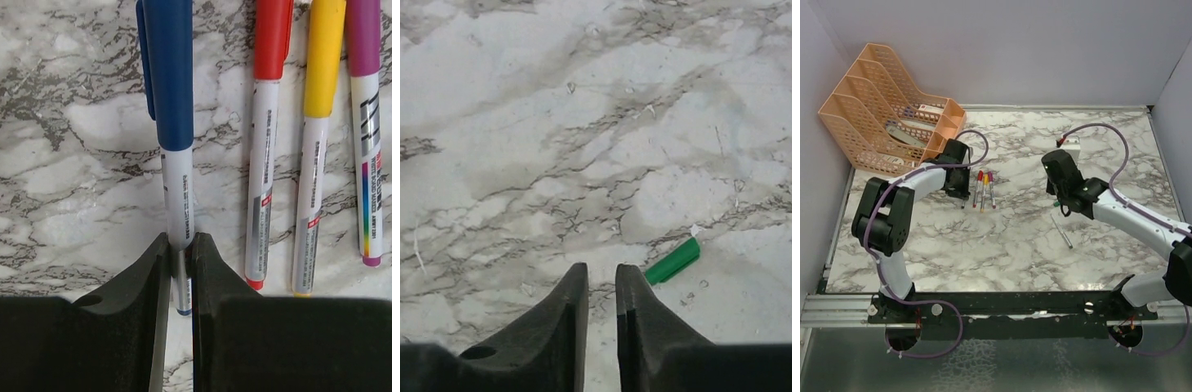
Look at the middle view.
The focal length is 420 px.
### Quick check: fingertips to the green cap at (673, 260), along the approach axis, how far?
About 0.074 metres, forward only.

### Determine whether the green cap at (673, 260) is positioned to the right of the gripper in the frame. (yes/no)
yes

